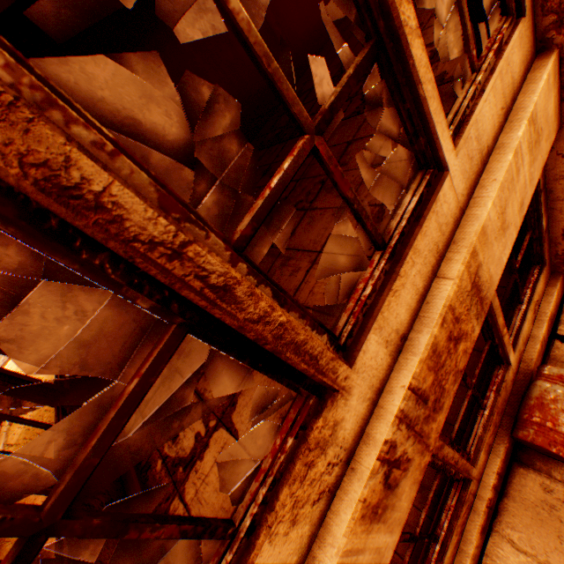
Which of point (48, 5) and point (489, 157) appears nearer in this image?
point (489, 157)

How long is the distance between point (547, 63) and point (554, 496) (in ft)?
14.1

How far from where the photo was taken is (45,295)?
6922mm

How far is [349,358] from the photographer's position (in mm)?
1337

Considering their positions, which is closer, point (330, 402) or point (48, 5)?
point (330, 402)

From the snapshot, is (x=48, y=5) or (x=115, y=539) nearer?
(x=115, y=539)

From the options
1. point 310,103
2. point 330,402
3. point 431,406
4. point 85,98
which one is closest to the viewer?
point 330,402

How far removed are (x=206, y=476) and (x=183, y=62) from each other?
30.6ft

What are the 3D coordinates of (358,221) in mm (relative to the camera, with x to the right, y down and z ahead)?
(365, -289, 1351)

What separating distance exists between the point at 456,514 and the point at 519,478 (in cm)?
110

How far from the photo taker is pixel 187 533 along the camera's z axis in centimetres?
99

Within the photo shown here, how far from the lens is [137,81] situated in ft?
22.8

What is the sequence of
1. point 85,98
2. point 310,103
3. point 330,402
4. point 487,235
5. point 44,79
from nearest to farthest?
1. point 44,79
2. point 330,402
3. point 487,235
4. point 310,103
5. point 85,98

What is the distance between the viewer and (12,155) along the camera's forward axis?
1.73ft

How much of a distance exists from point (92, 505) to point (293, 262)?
2.46 m

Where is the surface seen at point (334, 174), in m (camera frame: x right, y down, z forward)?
(0.22, -0.44, 1.17)

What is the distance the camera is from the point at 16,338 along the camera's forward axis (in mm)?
4000

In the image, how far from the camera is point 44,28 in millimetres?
2549

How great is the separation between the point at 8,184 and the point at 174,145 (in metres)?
8.60

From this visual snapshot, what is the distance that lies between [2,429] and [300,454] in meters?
28.1

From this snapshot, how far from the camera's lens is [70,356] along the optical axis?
169 inches

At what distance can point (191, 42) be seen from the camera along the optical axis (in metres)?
7.56

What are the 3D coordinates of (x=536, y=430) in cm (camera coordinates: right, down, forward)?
(281, 164, 311)
